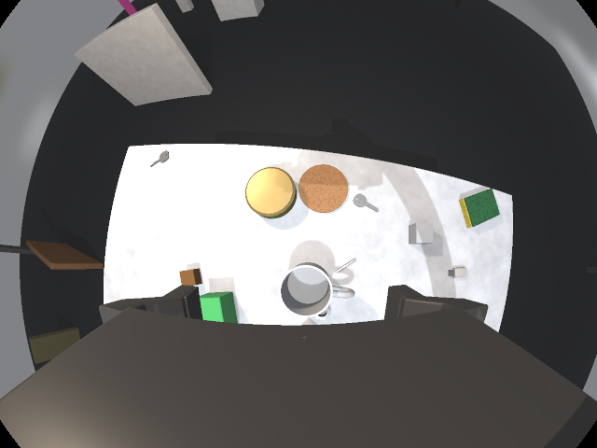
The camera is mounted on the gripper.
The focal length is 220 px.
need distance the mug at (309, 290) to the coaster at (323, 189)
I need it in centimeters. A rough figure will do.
18
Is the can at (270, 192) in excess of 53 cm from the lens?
nope
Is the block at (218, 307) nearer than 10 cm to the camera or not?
nope
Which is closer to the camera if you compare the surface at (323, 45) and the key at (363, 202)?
key at (363, 202)
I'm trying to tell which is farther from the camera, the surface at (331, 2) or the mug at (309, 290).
surface at (331, 2)
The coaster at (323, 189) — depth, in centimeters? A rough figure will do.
38
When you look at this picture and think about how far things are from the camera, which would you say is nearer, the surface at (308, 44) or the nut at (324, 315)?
nut at (324, 315)
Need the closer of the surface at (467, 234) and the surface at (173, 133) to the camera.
surface at (467, 234)
